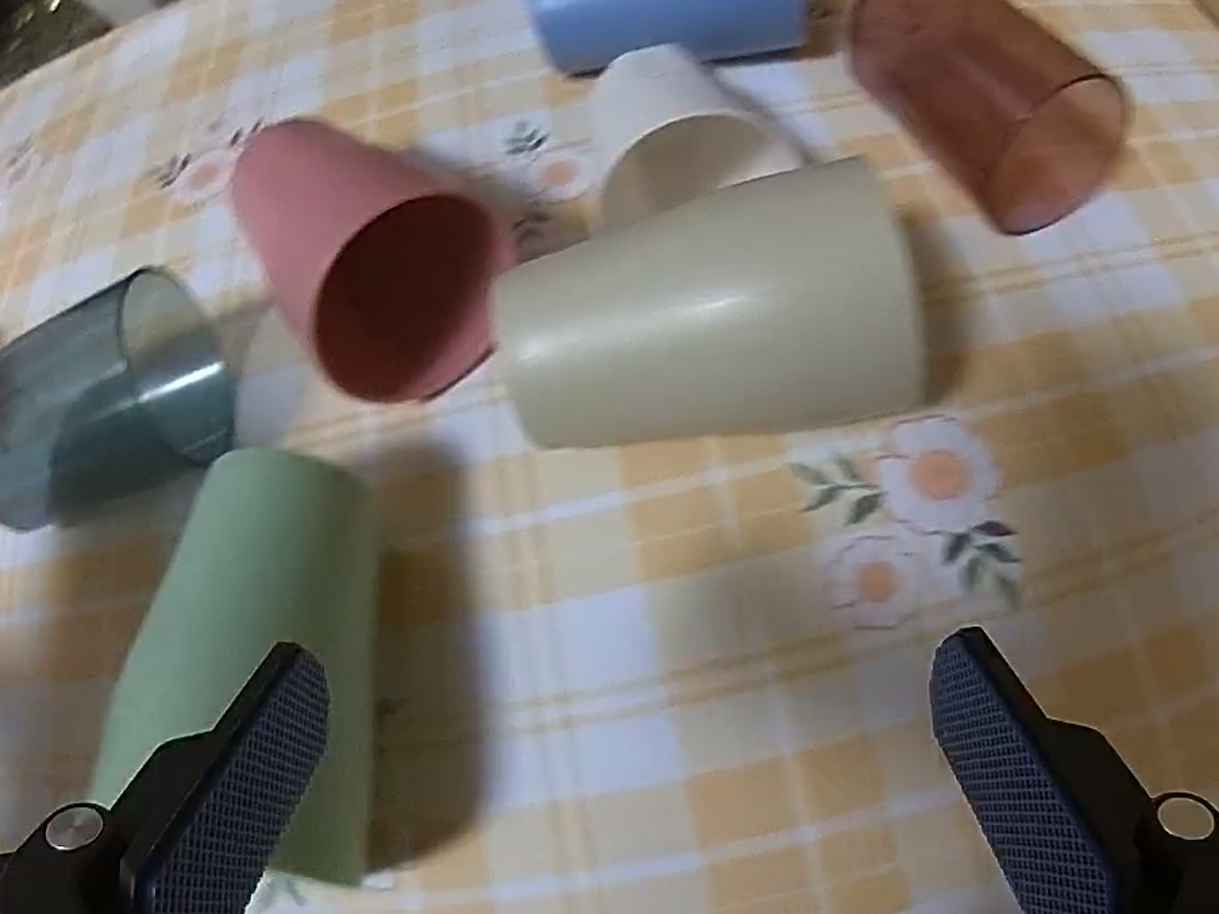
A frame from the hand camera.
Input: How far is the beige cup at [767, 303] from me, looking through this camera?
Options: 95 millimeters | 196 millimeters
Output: 196 millimeters
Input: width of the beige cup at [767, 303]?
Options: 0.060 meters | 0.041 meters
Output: 0.060 meters
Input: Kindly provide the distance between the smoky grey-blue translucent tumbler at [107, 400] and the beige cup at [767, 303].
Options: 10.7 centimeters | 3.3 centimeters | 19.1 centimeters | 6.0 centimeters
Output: 19.1 centimeters
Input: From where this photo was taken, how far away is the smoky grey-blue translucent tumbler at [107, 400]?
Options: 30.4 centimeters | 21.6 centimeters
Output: 21.6 centimeters
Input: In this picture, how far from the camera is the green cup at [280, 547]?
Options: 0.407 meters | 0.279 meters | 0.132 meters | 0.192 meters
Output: 0.192 meters
